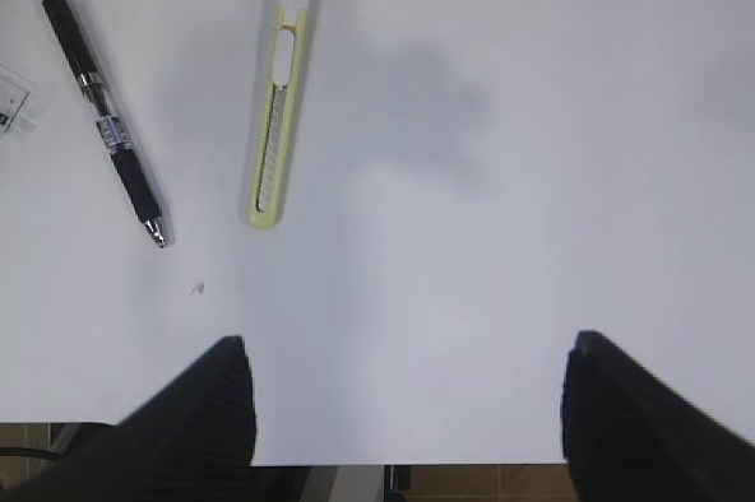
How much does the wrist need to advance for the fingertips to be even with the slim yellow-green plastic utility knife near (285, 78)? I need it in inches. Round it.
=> 9
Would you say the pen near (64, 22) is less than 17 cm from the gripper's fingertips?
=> No
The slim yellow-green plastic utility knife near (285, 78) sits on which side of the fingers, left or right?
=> left
